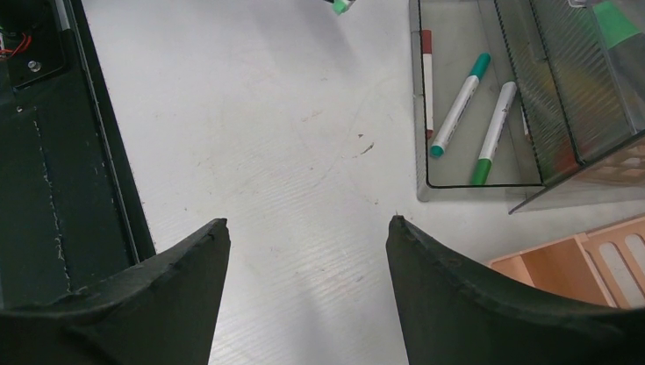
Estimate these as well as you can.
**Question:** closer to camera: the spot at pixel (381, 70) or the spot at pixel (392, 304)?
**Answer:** The spot at pixel (392, 304)

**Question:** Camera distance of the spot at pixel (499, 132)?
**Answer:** 36.8 centimetres

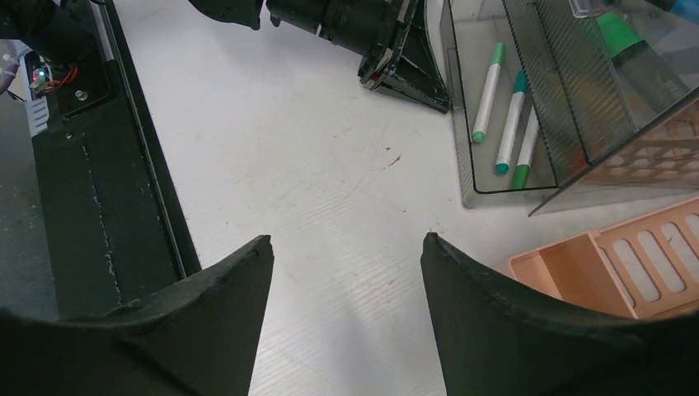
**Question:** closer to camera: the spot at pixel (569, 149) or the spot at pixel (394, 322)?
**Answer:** The spot at pixel (569, 149)

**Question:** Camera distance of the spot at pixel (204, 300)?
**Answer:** 8.2 centimetres

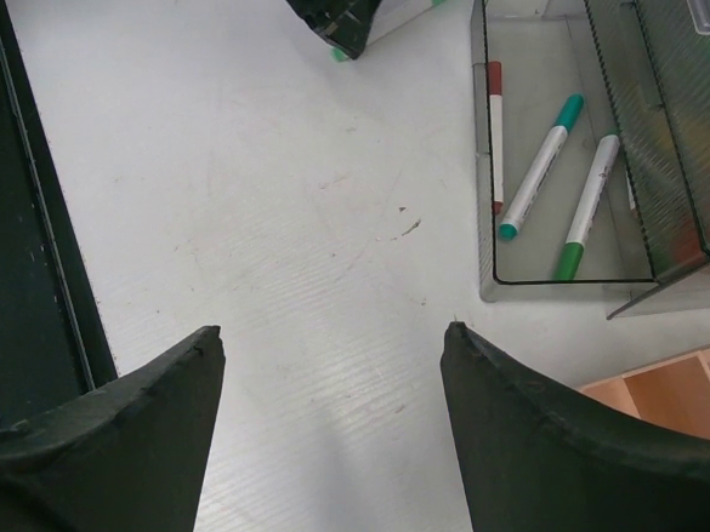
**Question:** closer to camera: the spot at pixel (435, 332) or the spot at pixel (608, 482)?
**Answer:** The spot at pixel (608, 482)

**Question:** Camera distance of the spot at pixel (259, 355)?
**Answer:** 35.7 centimetres

